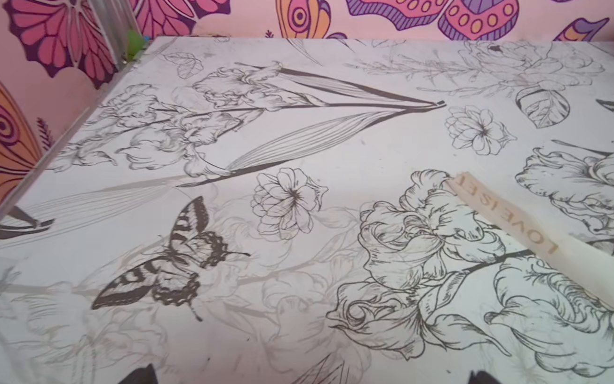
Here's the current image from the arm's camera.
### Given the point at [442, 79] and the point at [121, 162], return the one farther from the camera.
From the camera's viewpoint, the farther of the point at [442, 79] and the point at [121, 162] is the point at [442, 79].

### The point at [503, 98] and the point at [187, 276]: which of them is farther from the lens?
Of the point at [503, 98] and the point at [187, 276], the one with the larger depth is the point at [503, 98].

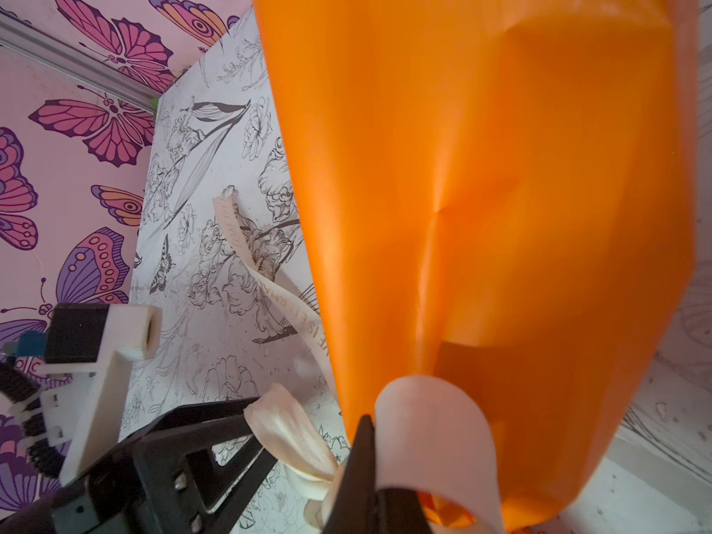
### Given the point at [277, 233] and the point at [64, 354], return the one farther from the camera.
From the camera's viewpoint, the farther of the point at [277, 233] and the point at [64, 354] is the point at [277, 233].

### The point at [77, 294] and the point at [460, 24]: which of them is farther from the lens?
Of the point at [77, 294] and the point at [460, 24], the one with the larger depth is the point at [77, 294].

